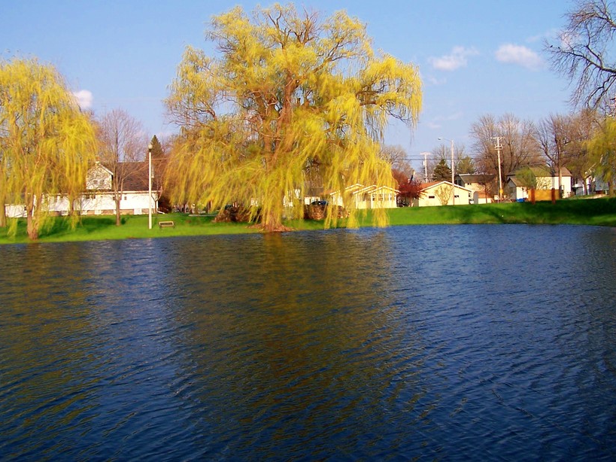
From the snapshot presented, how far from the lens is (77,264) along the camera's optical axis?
28681 mm

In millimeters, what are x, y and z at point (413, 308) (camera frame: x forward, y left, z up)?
(15829, -2484, -1836)

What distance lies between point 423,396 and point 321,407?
1.47 m

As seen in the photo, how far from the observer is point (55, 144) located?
4188 centimetres

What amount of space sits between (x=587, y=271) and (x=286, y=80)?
94.3 ft

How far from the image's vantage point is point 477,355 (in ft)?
37.5

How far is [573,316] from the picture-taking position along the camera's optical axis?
14.4m

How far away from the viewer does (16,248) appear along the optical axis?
39181 mm

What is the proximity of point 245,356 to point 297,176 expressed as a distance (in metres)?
33.1

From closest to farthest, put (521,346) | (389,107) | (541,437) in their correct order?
(541,437)
(521,346)
(389,107)

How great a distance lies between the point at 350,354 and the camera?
11816 mm

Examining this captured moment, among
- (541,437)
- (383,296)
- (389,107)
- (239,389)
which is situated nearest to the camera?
(541,437)

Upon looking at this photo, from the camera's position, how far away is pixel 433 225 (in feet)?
191

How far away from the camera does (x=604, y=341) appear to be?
39.7 feet

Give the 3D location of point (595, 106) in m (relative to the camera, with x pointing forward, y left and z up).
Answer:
(37.44, -16.12, 6.98)

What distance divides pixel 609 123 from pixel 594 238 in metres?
18.1

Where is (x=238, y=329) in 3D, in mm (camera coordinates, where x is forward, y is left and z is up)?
(14078, 1443, -2064)

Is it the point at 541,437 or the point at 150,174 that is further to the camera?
the point at 150,174

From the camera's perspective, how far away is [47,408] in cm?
955

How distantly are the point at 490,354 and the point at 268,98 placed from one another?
122ft

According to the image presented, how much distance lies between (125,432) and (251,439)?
167 cm

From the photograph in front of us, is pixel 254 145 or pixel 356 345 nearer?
pixel 356 345
